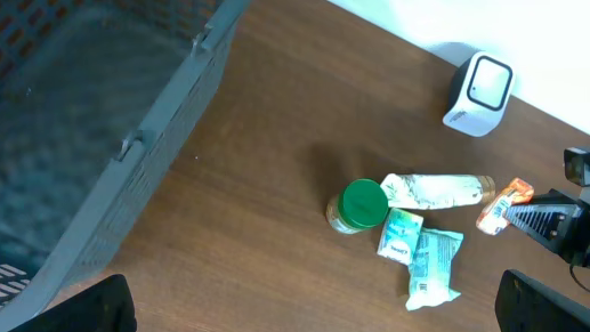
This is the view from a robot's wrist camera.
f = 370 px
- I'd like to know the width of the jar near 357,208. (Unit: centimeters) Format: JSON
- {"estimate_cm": 6.1}
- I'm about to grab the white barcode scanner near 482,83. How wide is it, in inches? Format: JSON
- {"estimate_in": 3.8}
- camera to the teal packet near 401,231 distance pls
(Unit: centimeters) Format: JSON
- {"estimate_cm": 56.0}
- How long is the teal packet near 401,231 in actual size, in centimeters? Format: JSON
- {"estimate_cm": 7.4}
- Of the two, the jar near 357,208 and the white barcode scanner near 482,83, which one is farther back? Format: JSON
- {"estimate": "white barcode scanner"}
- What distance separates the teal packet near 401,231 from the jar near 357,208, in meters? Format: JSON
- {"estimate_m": 0.102}
